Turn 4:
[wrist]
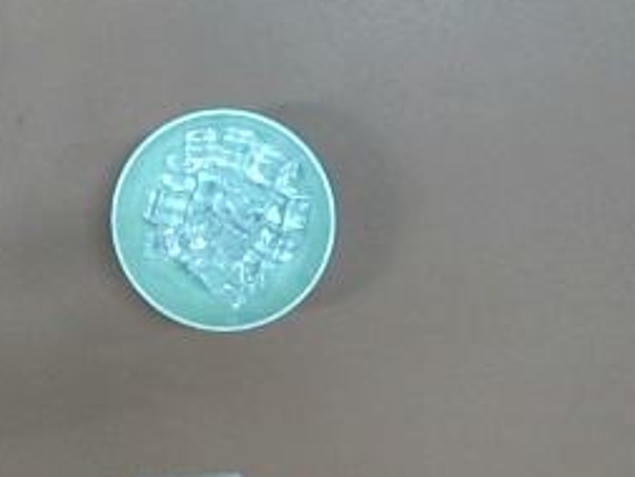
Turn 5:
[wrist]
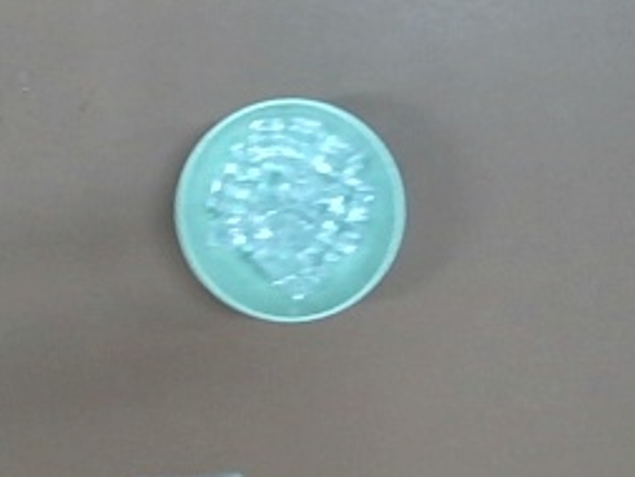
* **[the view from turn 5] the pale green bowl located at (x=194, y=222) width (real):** 139 mm
